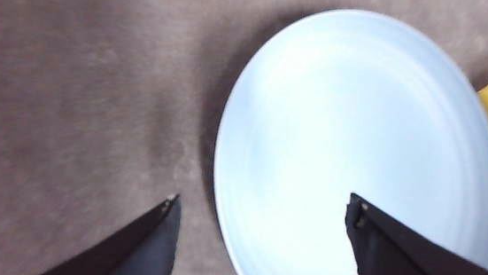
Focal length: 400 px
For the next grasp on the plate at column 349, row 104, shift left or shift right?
right
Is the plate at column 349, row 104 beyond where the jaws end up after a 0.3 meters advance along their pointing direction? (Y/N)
N.
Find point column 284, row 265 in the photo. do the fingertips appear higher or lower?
Higher.
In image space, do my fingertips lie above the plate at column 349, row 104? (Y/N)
N.
